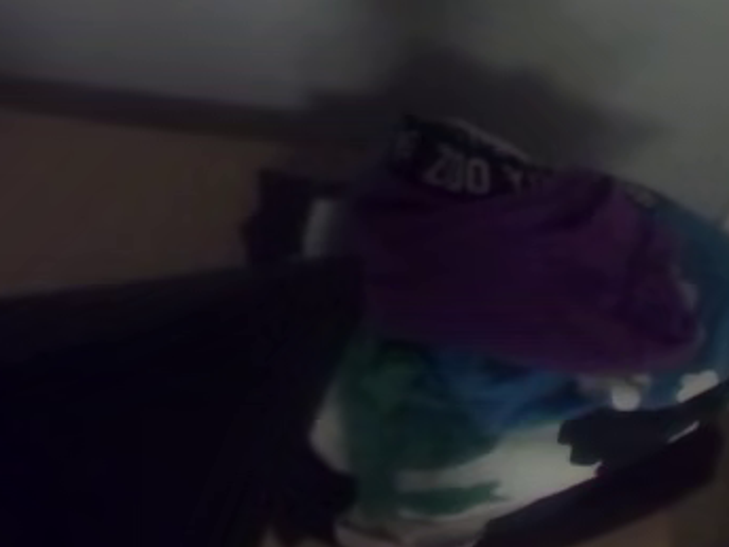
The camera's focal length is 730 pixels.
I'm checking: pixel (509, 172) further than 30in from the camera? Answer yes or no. No
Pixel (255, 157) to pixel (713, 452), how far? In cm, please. Around 46.2cm, point to point.
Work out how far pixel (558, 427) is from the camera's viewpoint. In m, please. Its depth is about 0.385m.
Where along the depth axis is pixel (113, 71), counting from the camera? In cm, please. 79.3cm from the camera.
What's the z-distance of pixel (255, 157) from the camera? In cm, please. Around 67.4cm.
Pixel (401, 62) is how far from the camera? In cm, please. Maybe 75.4cm.
